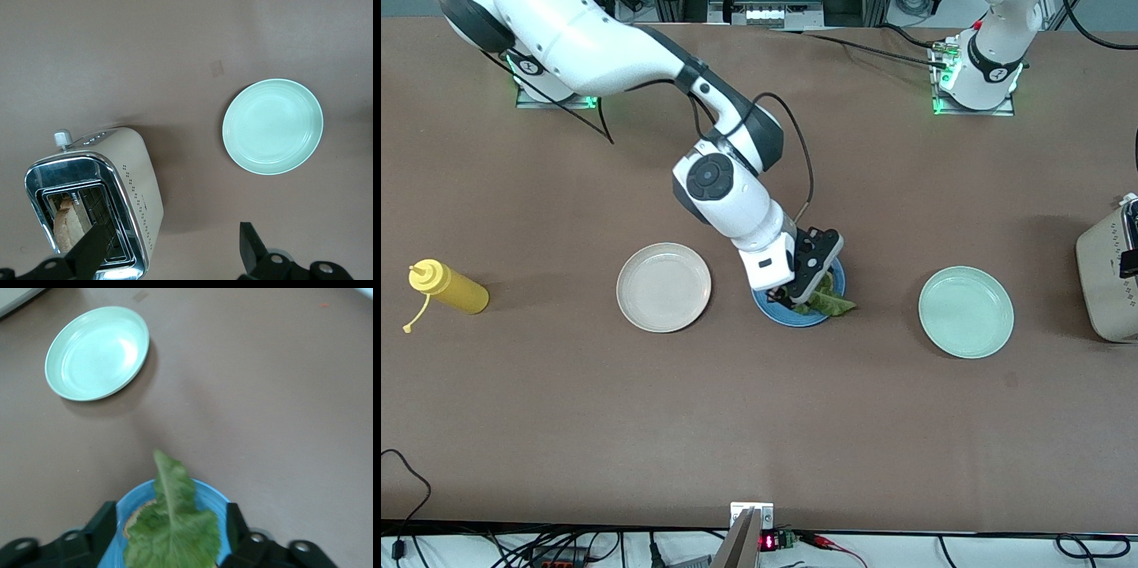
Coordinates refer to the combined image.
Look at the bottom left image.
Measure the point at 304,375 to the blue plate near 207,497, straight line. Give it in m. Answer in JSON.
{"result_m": 0.234}
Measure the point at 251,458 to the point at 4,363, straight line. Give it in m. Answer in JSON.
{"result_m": 0.519}
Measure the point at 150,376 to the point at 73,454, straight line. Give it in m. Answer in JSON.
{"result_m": 0.180}
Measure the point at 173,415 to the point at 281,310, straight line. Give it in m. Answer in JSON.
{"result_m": 0.263}
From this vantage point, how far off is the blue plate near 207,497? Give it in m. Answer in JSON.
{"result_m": 0.290}
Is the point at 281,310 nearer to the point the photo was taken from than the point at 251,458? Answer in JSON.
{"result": false}
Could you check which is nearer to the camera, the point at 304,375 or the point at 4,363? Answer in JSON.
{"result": "point at 304,375"}
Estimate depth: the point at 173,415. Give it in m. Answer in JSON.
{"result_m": 0.355}
